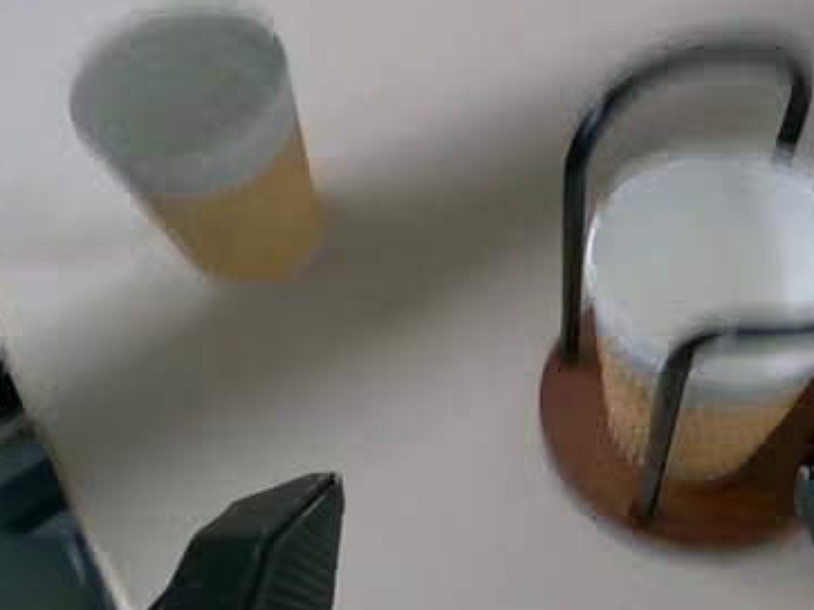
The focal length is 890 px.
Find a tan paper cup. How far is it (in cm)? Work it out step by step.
Pixel: (182, 99)
Edges: (126, 27), (315, 243)
Size in pixels = sqrt((315 - 126)**2 + (243 - 27)**2) = 287 px
Physical size ~ 10.1 cm
Depth = focal length * physical size / size in pixels = 890 * 10.1 / 287 = 31.3 cm
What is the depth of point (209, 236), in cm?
31.8
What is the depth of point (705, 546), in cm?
28.4
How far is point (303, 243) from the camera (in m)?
0.353
